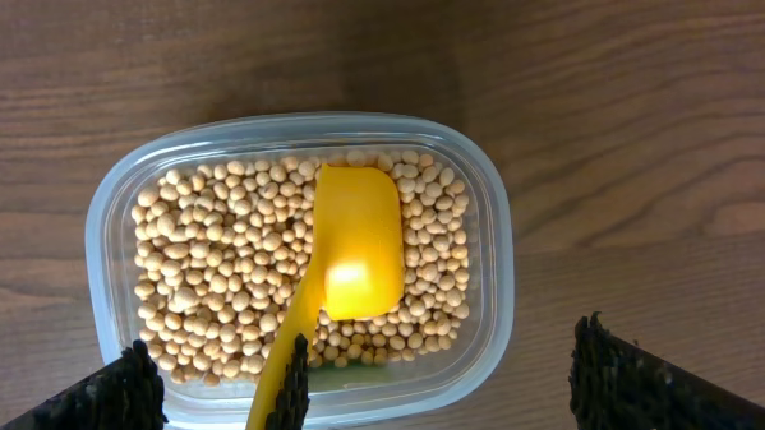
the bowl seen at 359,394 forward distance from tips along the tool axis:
0.054m
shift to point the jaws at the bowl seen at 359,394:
right 0.002m; down 0.061m
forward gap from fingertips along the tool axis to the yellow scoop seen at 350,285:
0.059m
